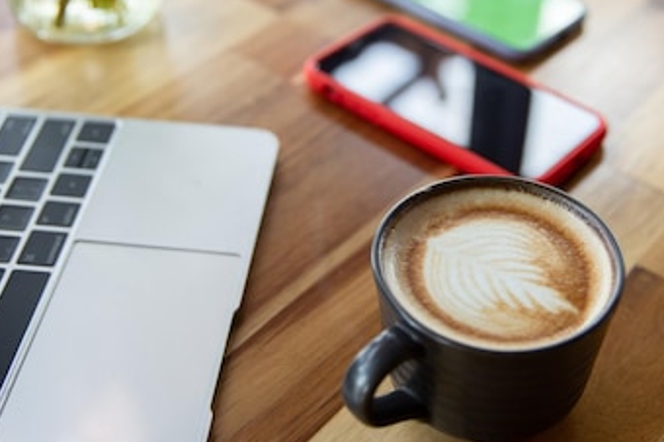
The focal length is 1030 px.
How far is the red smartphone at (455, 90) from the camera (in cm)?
74.6
